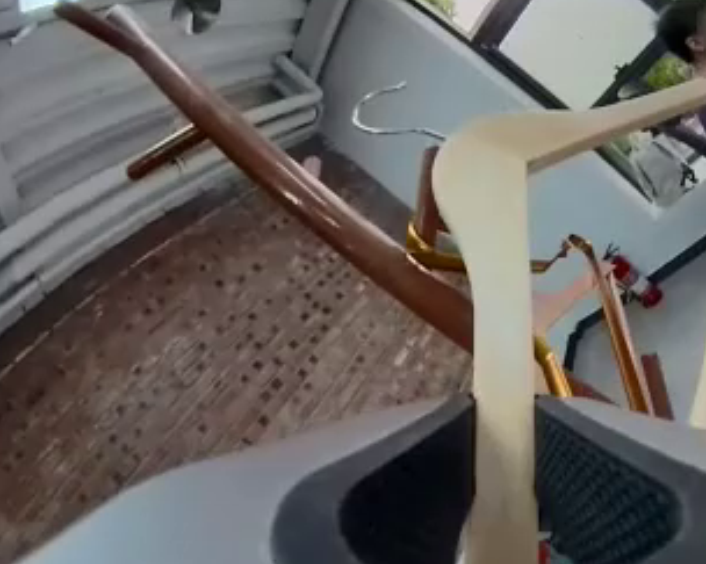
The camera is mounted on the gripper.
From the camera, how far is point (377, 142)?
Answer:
approximately 2.37m
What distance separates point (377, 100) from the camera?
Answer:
approximately 2.16m
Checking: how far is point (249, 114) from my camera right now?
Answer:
approximately 1.85m
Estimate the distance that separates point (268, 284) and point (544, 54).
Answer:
approximately 2.03m
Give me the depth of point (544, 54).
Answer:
approximately 1.55m
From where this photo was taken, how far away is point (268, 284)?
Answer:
approximately 1.93m
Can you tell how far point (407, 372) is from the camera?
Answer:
approximately 1.89m
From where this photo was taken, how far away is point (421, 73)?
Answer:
approximately 1.85m
